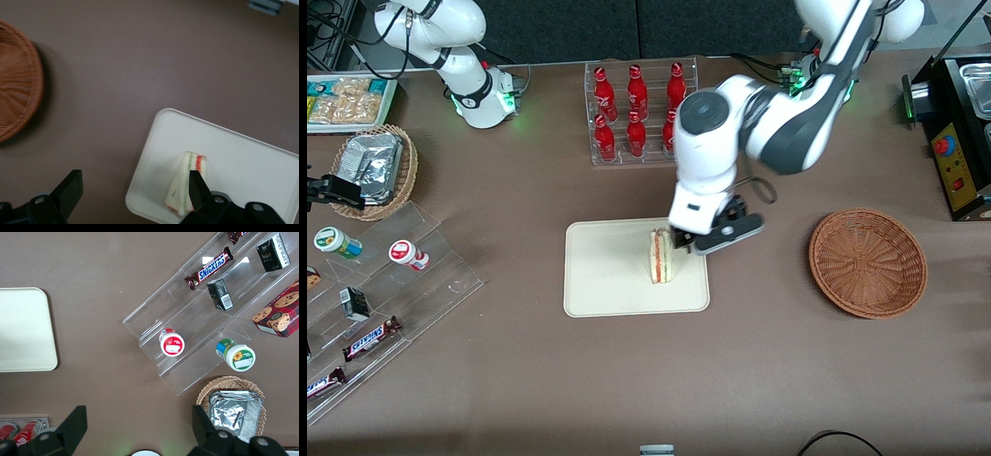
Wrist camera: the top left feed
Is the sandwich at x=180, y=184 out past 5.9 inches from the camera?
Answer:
yes
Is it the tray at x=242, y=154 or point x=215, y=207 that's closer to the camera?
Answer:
point x=215, y=207
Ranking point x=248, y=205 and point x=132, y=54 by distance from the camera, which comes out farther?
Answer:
point x=132, y=54
